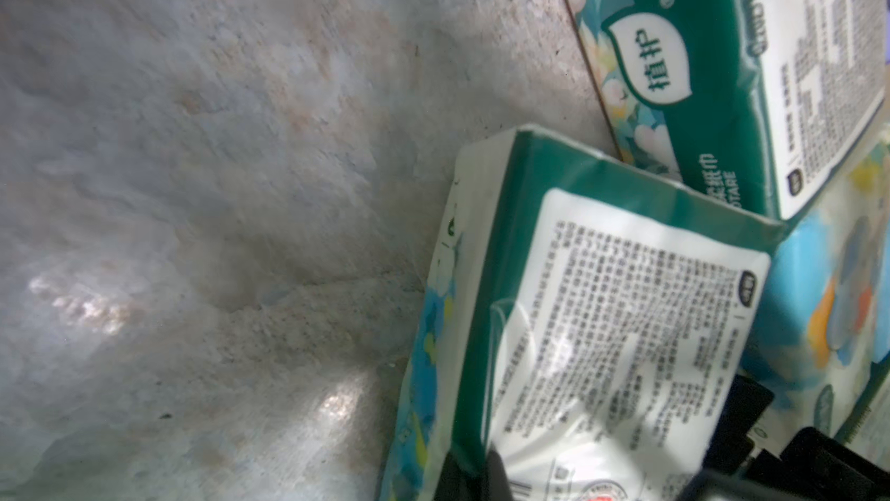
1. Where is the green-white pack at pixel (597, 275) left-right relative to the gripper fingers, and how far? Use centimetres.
Approximately 3.2 cm right.
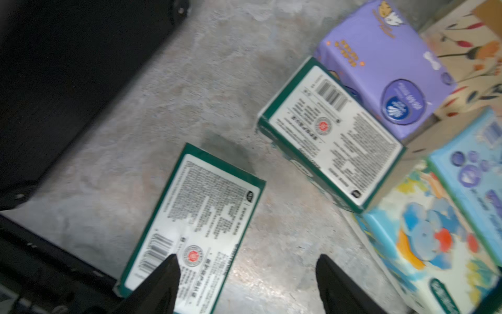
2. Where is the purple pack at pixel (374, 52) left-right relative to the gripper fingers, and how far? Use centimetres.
Approximately 13.6 cm right.
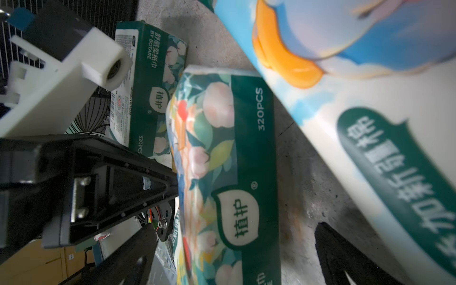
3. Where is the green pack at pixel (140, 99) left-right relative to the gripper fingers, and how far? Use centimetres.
Approximately 10.4 cm left.
